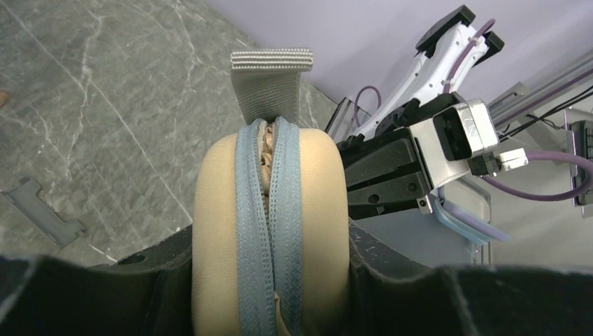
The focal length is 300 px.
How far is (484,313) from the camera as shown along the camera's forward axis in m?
0.032

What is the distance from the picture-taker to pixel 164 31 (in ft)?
2.147

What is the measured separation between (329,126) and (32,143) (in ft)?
1.902

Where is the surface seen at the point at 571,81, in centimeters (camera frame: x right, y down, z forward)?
(54.3, -17.4, 58.8)

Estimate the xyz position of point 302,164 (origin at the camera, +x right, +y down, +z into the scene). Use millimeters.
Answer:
(2, -1, 86)

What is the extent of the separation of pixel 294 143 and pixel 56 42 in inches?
25.44

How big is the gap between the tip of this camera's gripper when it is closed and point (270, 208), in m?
0.070

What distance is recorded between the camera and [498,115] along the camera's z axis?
70.0cm

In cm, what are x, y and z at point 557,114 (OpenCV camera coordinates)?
(57.0, -12.1, 65.0)

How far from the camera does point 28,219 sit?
39.5 cm

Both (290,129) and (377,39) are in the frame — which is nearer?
(290,129)

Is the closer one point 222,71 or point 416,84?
point 416,84

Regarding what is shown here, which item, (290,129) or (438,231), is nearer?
(290,129)

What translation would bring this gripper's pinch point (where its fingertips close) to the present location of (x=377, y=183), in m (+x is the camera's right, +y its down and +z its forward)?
(0.077, -0.005, 0.115)

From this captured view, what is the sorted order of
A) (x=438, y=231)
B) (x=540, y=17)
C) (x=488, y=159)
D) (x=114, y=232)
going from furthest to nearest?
(x=438, y=231)
(x=540, y=17)
(x=114, y=232)
(x=488, y=159)

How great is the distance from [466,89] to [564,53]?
0.185 m

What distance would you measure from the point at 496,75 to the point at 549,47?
9.9 cm

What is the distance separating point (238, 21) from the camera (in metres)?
0.804

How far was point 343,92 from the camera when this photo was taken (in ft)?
2.753

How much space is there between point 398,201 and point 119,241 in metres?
0.392

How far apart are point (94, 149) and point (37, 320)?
536 millimetres

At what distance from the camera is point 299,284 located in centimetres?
3.3

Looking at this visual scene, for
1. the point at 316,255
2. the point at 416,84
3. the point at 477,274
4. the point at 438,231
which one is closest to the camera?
the point at 477,274

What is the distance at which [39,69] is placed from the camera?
1.614ft

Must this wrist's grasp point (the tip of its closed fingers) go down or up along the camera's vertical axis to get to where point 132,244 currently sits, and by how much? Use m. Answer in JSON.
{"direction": "down", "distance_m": 0.092}

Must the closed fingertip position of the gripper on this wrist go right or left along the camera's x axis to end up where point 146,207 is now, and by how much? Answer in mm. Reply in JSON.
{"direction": "left", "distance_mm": 229}

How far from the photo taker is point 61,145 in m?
0.455
